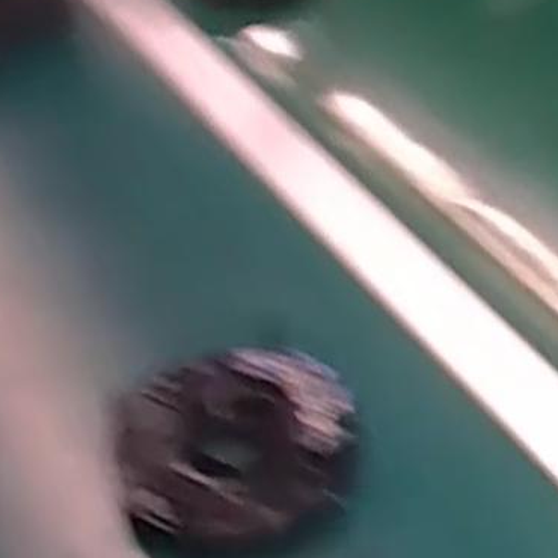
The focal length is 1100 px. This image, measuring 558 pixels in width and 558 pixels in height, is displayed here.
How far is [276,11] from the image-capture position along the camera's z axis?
2.744 feet

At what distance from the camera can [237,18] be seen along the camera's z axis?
854mm

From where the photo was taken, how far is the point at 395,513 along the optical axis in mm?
444

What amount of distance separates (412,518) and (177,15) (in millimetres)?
504

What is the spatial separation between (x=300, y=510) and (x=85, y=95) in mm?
321

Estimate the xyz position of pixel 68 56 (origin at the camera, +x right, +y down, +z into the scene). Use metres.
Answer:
(-0.126, -0.135, 0.677)

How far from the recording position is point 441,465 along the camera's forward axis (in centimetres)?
45.1

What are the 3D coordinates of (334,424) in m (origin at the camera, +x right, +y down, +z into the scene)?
(0.023, 0.061, 0.462)

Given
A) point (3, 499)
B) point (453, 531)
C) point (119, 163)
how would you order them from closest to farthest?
1. point (453, 531)
2. point (119, 163)
3. point (3, 499)

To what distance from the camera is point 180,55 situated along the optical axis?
0.807 meters

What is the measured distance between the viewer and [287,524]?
0.445m

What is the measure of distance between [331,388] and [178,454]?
0.230ft

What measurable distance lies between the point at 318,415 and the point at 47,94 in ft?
1.016

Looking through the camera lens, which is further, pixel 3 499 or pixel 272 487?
pixel 3 499

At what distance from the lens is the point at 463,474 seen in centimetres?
44.7

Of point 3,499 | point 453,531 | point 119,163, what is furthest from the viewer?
point 3,499

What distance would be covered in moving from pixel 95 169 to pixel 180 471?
0.841ft

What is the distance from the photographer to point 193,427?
47.9 cm

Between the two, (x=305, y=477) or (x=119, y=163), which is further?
(x=119, y=163)

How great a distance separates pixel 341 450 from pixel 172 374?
0.086 metres

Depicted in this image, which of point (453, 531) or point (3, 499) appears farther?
point (3, 499)

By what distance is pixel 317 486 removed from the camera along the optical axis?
0.449 m

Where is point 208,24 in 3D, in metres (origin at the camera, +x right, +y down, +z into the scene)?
(-0.053, -0.196, 0.852)
